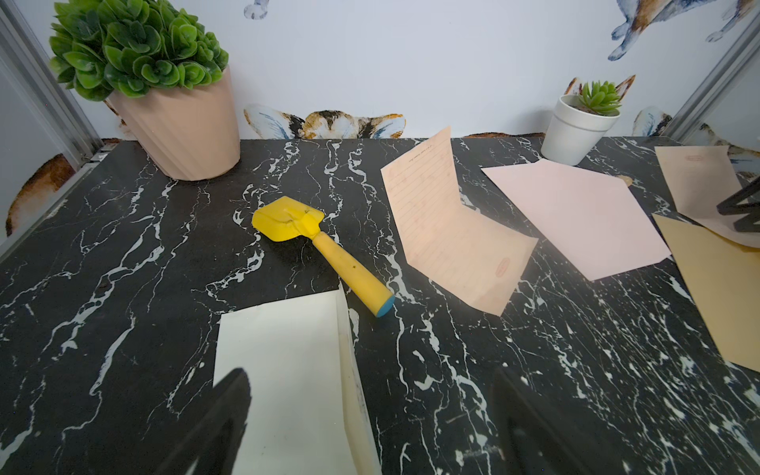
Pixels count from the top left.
Relative to the point where the closed fingertips meet, find the position of the reddish stamp along the camera axes x right, y down, z forward. Give the answer in cm.

(14.8, -1.3, 20.6)

